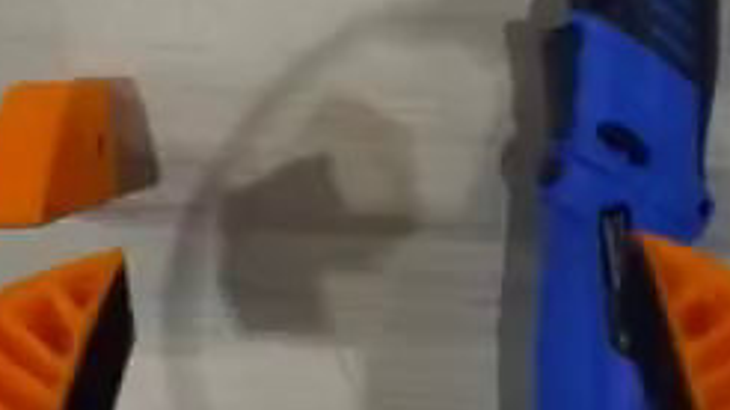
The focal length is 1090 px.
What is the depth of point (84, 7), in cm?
36.7
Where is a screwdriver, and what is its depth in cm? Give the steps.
Location: (627, 54)
Opposite edges: (542, 204), (711, 209)
Apparent size = √((711 - 542)² + (209 - 204)²) = 169 px
True size ≈ 5.3 cm
Distance = focal length · true size / apparent size = 1090 · 5.3 / 169 = 34.2 cm
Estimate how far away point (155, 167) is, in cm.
37.3
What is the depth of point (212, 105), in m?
0.370
